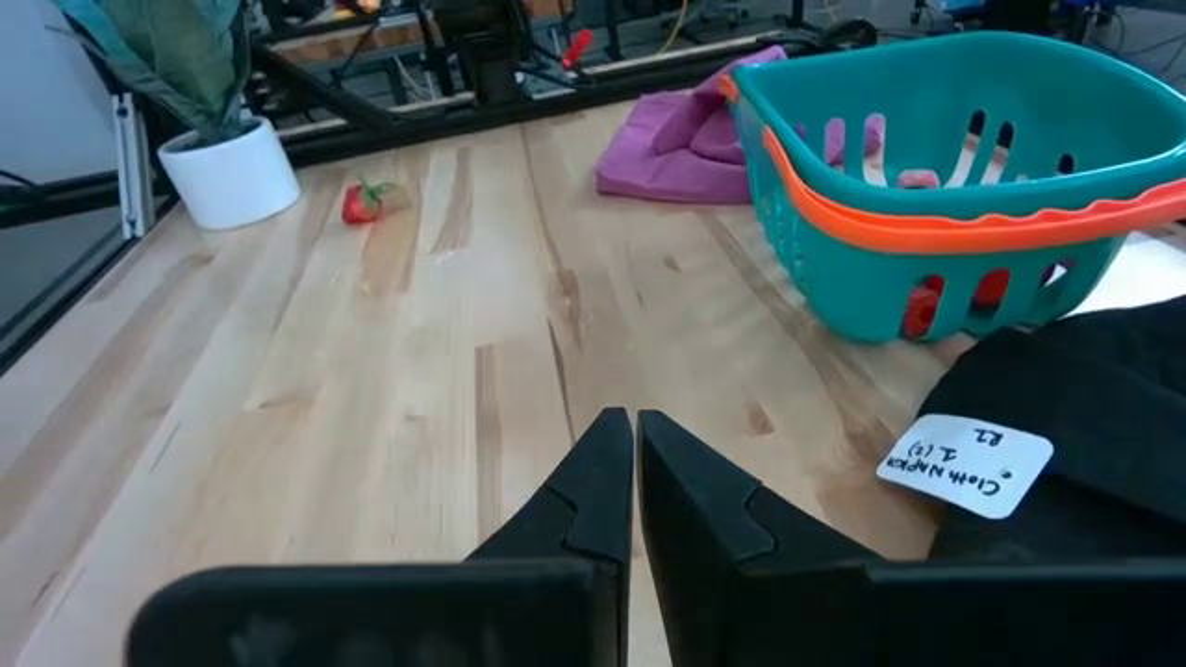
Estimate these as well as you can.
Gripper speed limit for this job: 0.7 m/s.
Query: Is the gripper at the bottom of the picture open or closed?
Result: The gripper is closed or very nearly closed.
Query: Not the length, the width: how wide is the white paper tag at (x=964, y=465)? Roughly is fine.
Result: approximately 2 in
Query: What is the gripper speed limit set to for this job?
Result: 0.7 m/s
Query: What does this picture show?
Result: A black gripper points over a light wooden surface that holds a teal basket, a strawberry, a potted plant, and purple and black cloth.
